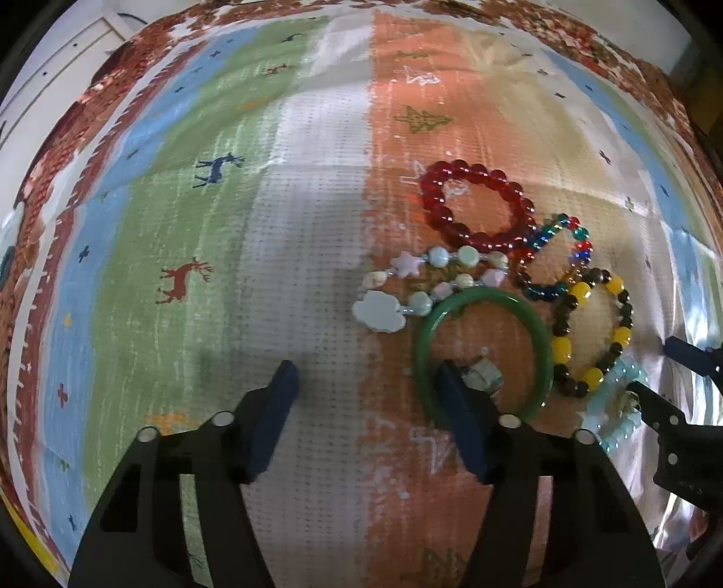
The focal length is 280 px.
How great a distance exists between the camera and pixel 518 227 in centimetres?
14.3

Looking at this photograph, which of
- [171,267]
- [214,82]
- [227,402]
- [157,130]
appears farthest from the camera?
[214,82]

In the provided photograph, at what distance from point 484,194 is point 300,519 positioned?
0.20 m

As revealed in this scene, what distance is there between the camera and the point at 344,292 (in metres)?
0.13

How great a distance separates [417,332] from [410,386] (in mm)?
24

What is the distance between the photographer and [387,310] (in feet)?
0.39

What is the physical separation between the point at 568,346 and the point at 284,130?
0.22 m

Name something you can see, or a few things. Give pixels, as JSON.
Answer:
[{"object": "pastel charm bracelet", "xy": [407, 294]}, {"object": "yellow-and-dark bead bracelet", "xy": [592, 335]}, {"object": "multicolour bead bracelet", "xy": [556, 258]}, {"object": "red bead bracelet", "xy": [475, 206]}, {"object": "green bangle", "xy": [488, 353]}, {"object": "small metal ring", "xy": [486, 378]}]

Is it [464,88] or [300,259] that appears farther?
[464,88]

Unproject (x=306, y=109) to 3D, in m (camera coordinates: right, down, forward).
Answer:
(-0.045, -0.143, 0.172)

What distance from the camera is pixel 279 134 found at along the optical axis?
0.535 ft

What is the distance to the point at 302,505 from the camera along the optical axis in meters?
0.10

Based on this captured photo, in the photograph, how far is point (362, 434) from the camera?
0.11m

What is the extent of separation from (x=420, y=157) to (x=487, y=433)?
159 mm

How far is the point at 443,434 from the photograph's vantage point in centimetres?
10.9

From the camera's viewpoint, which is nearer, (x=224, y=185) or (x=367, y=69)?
(x=224, y=185)

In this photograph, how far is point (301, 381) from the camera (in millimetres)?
114

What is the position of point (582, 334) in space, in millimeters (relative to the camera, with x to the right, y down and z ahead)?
(124, 21, 123)
